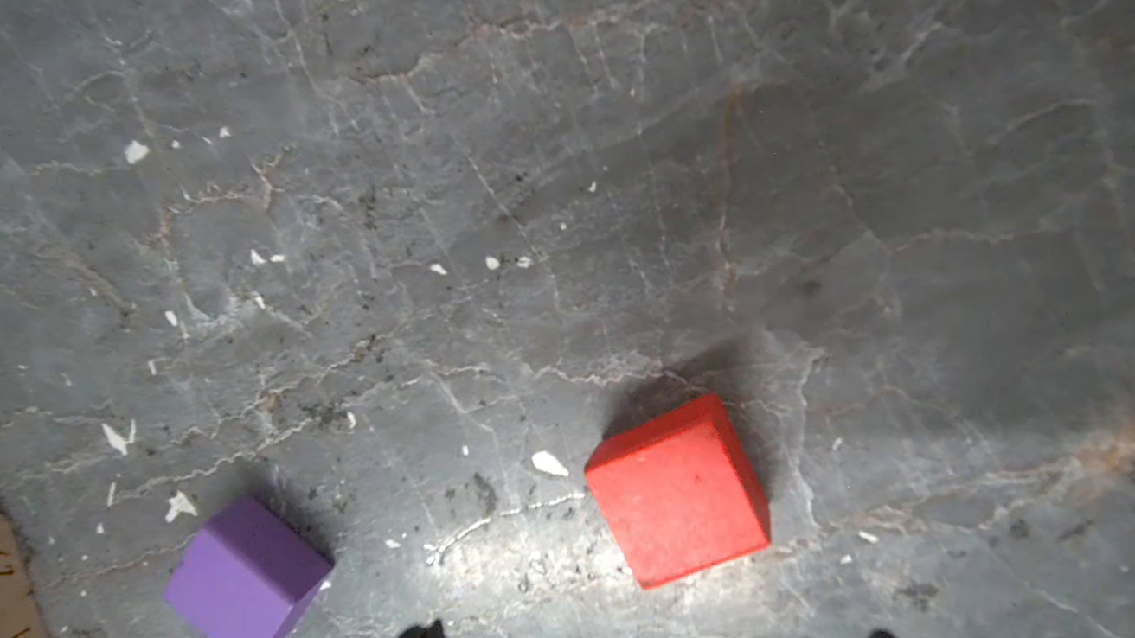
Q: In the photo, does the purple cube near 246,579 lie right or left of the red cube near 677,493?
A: left
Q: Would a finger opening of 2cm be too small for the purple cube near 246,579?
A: yep
